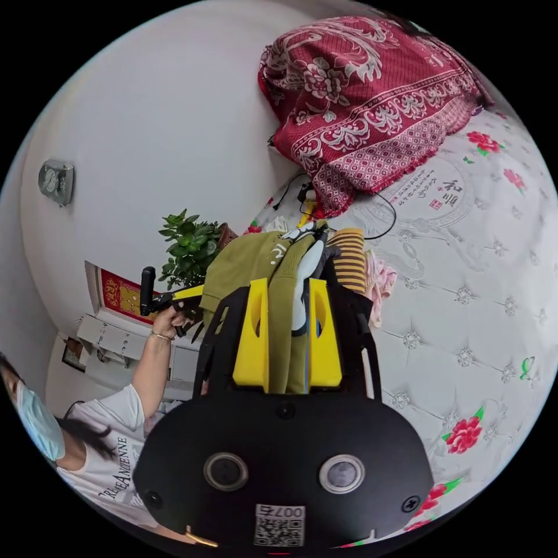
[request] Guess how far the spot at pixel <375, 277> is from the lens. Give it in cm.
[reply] about 27.8 cm
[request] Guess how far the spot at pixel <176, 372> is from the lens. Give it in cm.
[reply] about 144.7 cm
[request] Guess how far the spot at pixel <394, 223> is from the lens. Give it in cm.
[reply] about 31.4 cm
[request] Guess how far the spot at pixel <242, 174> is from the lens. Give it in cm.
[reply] about 66.0 cm
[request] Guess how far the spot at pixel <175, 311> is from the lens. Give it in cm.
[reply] about 29.5 cm
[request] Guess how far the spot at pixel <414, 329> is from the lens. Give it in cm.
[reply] about 21.6 cm
